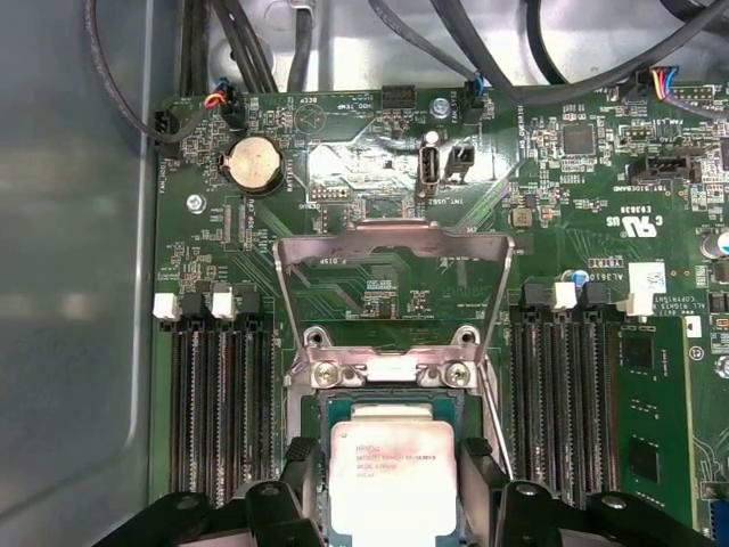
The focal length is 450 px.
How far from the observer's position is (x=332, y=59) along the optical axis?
0.631 ft

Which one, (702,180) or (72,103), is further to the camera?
(702,180)

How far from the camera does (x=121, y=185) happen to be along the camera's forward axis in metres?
0.157

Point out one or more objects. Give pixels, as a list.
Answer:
- cpu cover (393, 242)

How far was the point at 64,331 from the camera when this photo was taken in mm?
128

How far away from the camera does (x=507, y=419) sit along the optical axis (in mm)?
160

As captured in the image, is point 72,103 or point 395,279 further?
point 395,279

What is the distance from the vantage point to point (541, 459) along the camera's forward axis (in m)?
0.158

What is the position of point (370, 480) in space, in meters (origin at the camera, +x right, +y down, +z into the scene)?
(0.003, 0.070, 0.156)

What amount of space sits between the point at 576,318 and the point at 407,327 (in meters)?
0.060

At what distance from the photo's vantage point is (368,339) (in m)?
0.167

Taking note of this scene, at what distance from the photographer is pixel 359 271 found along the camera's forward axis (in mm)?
169

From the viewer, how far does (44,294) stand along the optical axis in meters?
0.121

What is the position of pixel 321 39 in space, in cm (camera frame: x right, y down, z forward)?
(-1.7, -10.3, 19.4)

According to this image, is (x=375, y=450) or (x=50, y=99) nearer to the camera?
(x=50, y=99)

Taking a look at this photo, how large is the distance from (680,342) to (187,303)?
0.505 ft

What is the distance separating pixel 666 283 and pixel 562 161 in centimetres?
5.9

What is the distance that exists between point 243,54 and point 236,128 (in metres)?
0.038
